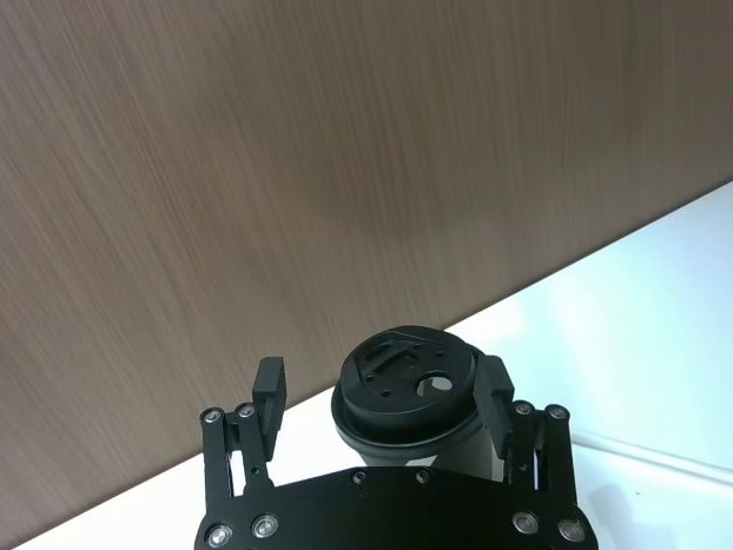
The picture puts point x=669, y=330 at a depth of 15 inches.
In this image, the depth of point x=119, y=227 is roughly 13 inches.
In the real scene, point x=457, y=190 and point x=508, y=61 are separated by 5 inches, point to point.
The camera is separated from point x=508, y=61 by 16 inches.
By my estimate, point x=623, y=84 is 19 inches from the camera.
